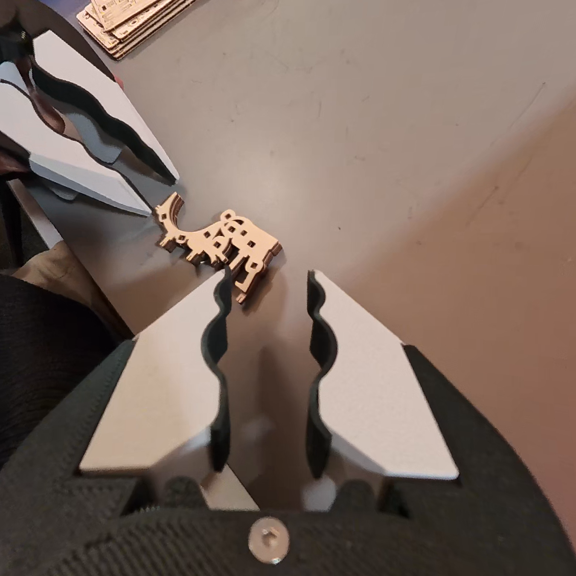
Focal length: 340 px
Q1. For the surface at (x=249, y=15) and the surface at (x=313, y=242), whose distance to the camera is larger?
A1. The surface at (x=249, y=15) is more distant.

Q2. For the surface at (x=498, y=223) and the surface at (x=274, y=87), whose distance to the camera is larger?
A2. The surface at (x=274, y=87) is more distant.

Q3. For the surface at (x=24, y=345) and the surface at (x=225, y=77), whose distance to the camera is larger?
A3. The surface at (x=225, y=77) is more distant.

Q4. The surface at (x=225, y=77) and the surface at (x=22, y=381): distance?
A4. The distance is about 24.7 cm.

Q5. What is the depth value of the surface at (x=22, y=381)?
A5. Estimated at 18.7 cm.

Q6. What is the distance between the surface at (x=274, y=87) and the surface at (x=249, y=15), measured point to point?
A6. Just about 9.5 cm.

